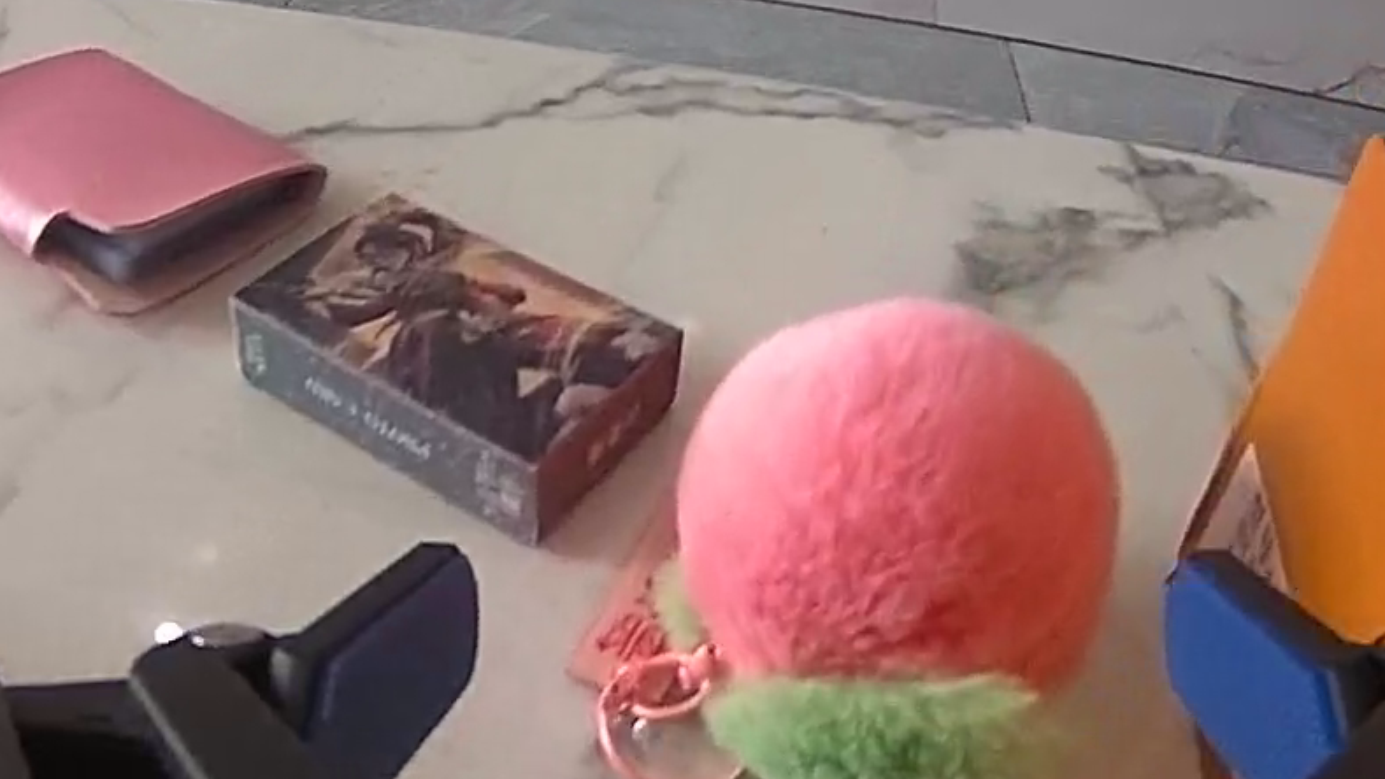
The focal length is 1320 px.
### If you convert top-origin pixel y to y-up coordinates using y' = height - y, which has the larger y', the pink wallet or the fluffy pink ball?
the pink wallet

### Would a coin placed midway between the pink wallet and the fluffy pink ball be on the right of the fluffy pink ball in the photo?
no

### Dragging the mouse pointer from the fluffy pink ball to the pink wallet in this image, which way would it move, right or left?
left

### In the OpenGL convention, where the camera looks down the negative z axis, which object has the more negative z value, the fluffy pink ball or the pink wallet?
the pink wallet

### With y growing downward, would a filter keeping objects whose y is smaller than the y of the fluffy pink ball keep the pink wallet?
yes

